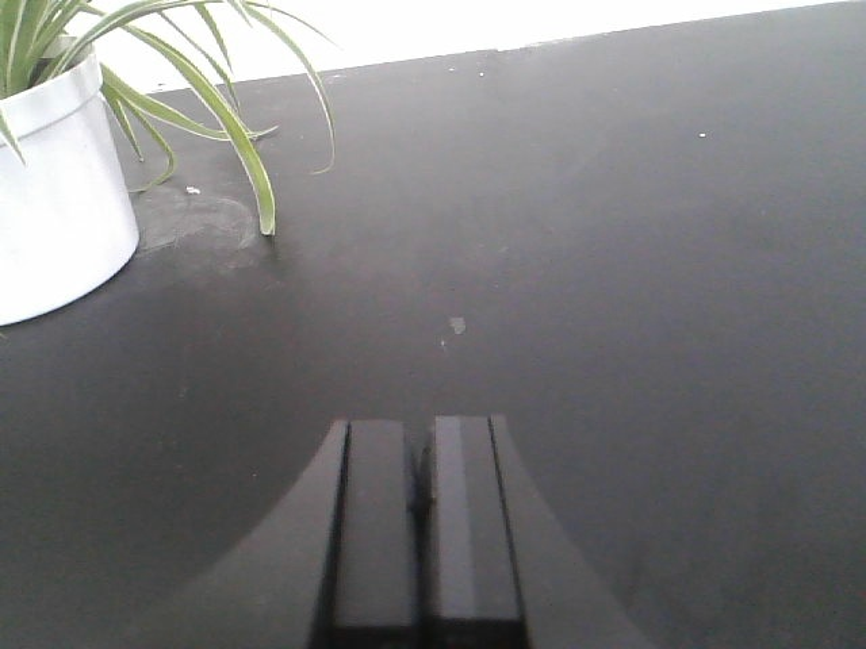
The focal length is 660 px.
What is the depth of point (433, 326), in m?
0.355
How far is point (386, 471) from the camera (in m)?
0.101
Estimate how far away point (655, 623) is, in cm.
21.7
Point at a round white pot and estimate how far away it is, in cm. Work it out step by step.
Location: (68, 219)
Edges: (69, 70), (69, 302)
Apparent span = 302 - 70 = 232 px
Physical span ≈ 14.0 cm
Depth = focal length * physical span / apparent span = 660 * 14.0 / 232 = 39.8 cm
